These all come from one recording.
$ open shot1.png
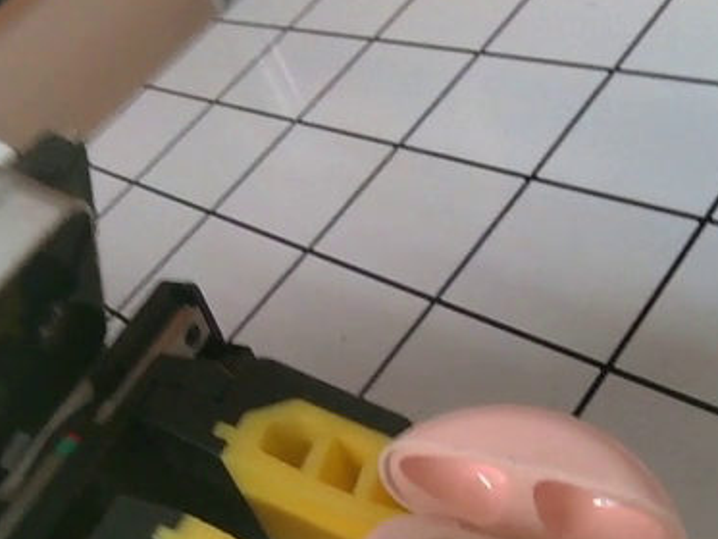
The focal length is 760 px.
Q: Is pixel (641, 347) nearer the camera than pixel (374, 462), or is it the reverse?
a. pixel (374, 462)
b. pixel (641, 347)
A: a
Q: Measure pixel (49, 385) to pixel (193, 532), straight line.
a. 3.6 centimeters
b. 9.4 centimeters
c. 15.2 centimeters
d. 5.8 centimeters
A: a
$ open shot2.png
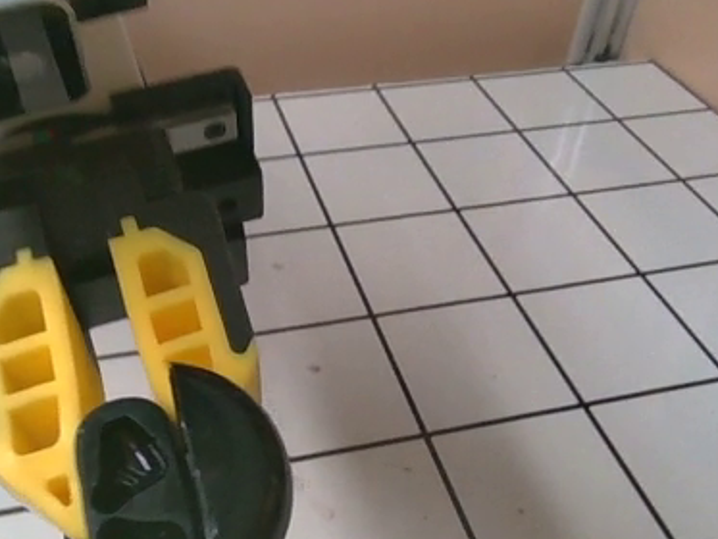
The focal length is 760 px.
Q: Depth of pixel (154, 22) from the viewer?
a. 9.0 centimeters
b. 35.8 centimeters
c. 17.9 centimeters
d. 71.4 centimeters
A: d
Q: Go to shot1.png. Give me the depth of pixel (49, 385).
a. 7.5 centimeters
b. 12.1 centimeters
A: b
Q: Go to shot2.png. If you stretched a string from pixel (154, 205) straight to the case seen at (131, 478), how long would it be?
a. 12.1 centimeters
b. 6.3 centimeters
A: b
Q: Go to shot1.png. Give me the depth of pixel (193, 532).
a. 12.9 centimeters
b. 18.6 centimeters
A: a
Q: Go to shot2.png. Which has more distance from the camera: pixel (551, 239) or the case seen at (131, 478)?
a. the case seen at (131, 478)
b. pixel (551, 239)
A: b
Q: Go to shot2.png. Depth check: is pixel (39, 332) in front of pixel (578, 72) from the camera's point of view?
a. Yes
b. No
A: a
